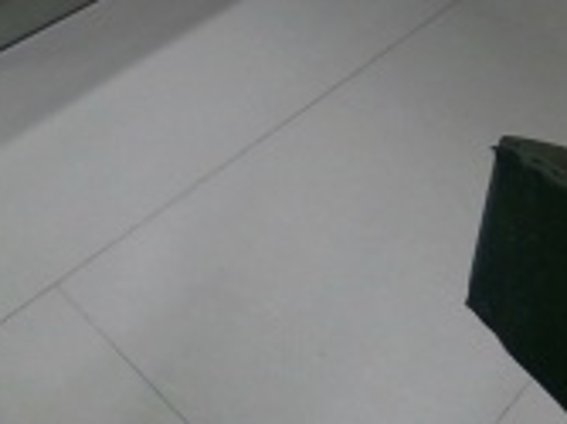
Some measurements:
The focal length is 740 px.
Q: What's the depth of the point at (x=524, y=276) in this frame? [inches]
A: 4.0
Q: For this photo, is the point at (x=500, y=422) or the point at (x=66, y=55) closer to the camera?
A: point at (x=500, y=422)
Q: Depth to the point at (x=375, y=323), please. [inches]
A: 7.4
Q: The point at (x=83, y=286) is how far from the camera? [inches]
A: 6.8
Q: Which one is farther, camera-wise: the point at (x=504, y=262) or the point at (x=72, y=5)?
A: point at (x=72, y=5)
